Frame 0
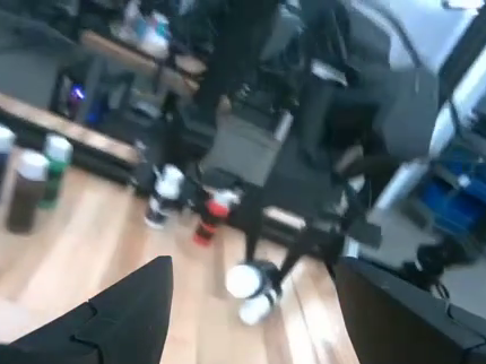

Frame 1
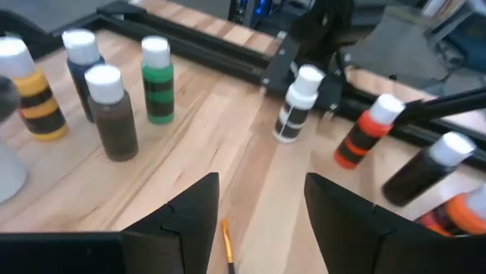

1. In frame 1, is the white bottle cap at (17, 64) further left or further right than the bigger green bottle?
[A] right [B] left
B
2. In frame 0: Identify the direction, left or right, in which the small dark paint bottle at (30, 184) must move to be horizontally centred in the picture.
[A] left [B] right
B
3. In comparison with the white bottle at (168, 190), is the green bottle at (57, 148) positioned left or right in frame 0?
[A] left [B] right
A
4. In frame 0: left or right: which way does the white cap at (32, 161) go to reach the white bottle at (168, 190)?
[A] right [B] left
A
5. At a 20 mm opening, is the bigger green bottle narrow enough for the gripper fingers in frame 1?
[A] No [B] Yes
A
